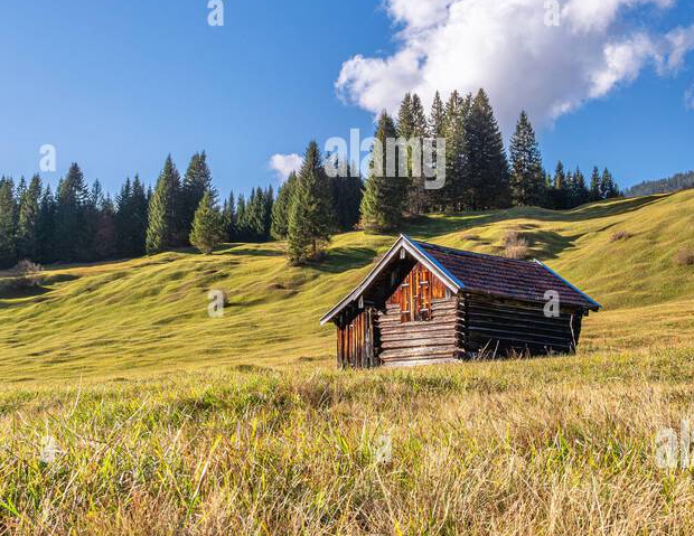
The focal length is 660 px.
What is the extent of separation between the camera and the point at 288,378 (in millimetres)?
11811

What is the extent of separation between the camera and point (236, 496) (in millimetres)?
3241

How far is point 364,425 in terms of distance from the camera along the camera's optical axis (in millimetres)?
5330

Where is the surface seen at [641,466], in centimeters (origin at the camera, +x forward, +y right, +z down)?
(391, 174, 115)

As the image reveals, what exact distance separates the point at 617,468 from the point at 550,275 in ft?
94.2

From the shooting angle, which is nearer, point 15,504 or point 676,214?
point 15,504

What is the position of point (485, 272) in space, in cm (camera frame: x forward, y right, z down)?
(2749, 582, 13)

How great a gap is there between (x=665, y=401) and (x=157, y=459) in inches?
217

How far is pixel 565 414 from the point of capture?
5.69m

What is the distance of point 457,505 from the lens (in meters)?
3.06

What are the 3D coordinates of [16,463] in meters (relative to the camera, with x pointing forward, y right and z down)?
(3.80, -1.76, 1.04)

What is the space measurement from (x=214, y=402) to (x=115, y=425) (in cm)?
475

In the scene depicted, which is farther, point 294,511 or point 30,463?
point 30,463

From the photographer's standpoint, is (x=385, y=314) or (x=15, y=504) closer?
(x=15, y=504)

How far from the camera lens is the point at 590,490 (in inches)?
120

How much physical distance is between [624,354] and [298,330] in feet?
139

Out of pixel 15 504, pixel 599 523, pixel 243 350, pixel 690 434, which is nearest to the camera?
pixel 599 523

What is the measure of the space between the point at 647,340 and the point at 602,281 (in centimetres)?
3059

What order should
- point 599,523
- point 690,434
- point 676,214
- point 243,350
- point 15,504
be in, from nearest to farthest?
point 599,523 → point 15,504 → point 690,434 → point 243,350 → point 676,214

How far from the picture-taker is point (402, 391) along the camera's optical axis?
10.6 metres

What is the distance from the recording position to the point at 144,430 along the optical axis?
5.59 m

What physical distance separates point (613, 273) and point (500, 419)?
59679 mm

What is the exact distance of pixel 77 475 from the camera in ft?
11.6
